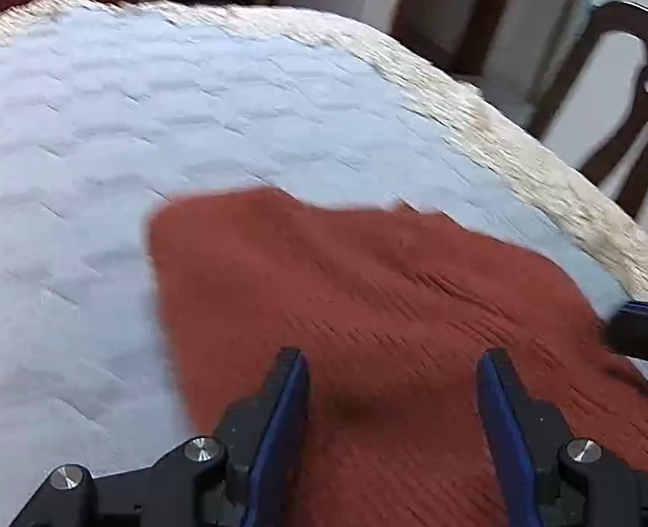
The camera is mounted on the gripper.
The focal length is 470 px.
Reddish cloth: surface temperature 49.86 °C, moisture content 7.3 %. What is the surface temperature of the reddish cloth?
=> The surface temperature of the reddish cloth is 49.86 °C.
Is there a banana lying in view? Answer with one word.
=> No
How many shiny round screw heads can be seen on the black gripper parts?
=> Three
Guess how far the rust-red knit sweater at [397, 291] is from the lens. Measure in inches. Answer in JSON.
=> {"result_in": 7}
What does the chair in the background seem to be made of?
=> The chair seems to be made of dark wood.
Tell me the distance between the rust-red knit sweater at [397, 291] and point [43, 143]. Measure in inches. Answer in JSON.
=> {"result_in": 10}
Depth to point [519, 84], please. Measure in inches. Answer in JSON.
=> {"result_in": 107}
